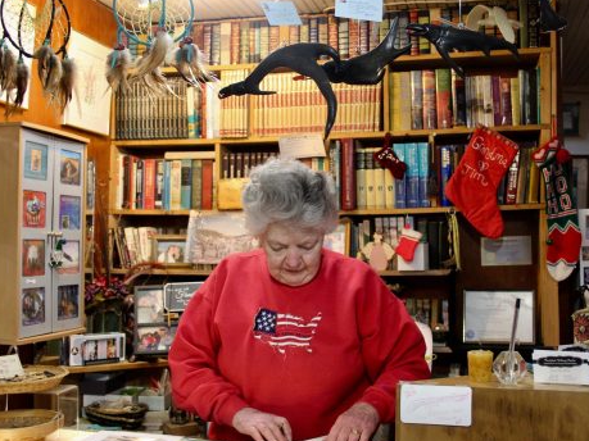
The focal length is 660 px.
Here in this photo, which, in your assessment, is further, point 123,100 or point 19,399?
point 123,100

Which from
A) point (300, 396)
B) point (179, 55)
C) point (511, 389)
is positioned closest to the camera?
point (511, 389)

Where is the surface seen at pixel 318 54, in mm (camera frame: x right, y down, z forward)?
(93, -630, 2517)

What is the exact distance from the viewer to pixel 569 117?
5837 millimetres

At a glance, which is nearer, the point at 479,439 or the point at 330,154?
the point at 479,439

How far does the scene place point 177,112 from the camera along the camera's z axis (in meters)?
4.14

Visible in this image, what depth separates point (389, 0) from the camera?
387cm

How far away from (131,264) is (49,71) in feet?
5.62

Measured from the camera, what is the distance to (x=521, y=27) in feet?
11.8

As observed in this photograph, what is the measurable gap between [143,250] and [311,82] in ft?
4.75

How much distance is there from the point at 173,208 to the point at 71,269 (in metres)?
1.07

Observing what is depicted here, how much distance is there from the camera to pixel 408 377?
69.3 inches

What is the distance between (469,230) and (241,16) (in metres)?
1.92

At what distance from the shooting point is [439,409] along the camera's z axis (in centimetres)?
116

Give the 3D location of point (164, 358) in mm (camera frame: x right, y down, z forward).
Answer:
(-689, 735, 3576)

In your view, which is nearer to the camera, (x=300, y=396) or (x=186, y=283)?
(x=300, y=396)

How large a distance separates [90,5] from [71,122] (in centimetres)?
73

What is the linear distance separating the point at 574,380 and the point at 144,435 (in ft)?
3.37

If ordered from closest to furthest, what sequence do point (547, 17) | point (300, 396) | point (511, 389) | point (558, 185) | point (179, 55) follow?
point (511, 389), point (300, 396), point (547, 17), point (179, 55), point (558, 185)

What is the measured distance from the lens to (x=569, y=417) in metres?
1.11

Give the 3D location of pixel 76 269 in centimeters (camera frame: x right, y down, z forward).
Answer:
(-102, 23, 317)

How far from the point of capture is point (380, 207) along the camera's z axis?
3.82 m

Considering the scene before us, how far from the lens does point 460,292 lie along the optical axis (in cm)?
378
